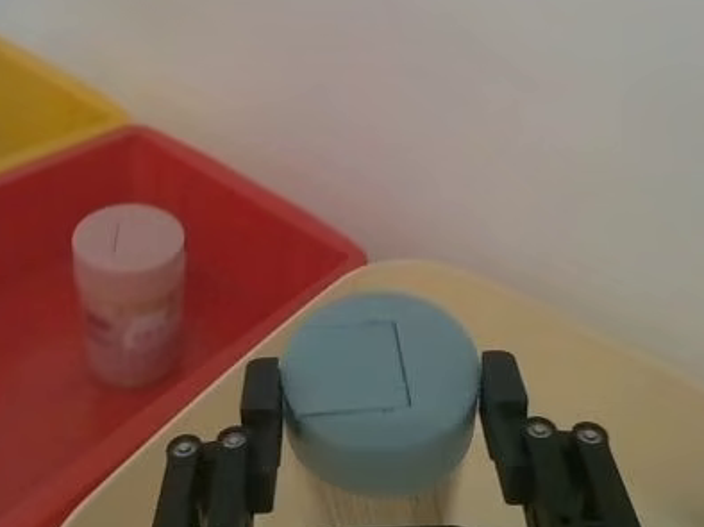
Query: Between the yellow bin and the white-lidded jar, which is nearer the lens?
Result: The white-lidded jar.
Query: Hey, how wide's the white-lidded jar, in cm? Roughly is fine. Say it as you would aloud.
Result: Four centimetres.
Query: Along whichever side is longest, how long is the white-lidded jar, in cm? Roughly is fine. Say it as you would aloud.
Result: Nine centimetres.
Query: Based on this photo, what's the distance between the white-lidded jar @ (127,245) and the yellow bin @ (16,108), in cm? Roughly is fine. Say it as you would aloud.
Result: Twenty-three centimetres.
